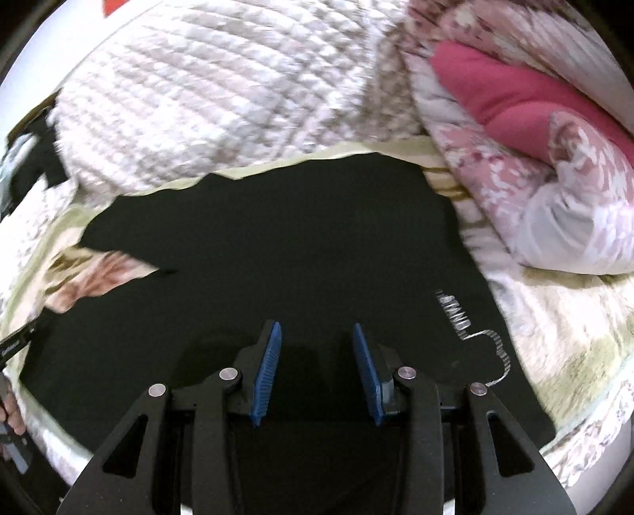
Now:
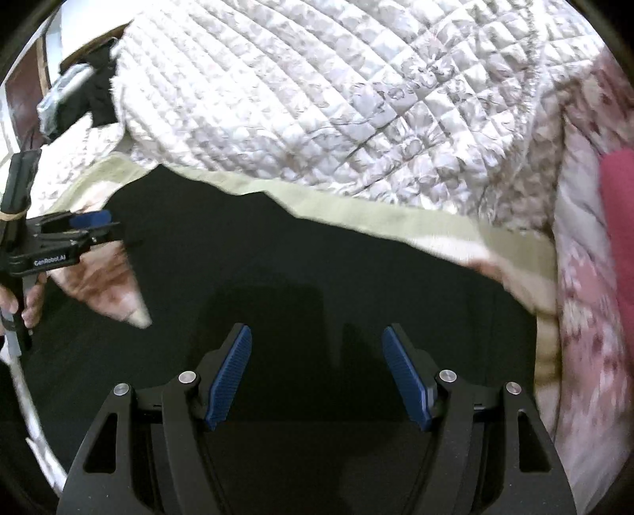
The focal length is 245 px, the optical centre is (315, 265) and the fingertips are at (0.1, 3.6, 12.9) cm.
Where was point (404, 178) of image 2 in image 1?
[301, 137]
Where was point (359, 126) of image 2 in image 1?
[261, 114]
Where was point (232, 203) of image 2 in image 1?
[188, 193]
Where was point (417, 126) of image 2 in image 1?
[299, 100]
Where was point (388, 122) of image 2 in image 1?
[279, 105]
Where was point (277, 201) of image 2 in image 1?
[221, 174]
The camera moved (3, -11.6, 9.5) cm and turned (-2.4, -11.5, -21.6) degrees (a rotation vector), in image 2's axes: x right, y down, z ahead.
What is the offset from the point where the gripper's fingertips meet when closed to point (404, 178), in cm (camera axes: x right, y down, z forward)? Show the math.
In image 1: (301, 137)
Lens distortion: too large to triangulate
Depth by eye ≈ 29.0 cm
Right of the camera ≈ 11.6 cm
Down from the camera ≈ -11.4 cm
Offset = (right, down, depth) - fingertips = (11.6, -11.4, 29.0) - (0.1, 3.6, 12.9) = (11.5, -15.0, 16.1) cm
Is that point where the fingertips would close? no
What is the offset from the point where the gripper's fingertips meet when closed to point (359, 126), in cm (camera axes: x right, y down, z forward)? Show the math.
In image 1: (261, 114)
Lens distortion: too large to triangulate
Depth by eye ≈ 26.0 cm
Right of the camera ≈ 5.4 cm
Down from the camera ≈ -16.9 cm
Offset = (right, down, depth) - fingertips = (5.4, -16.9, 26.0) - (0.1, 3.6, 12.9) = (5.3, -20.5, 13.1) cm
Is that point where the fingertips would close? no
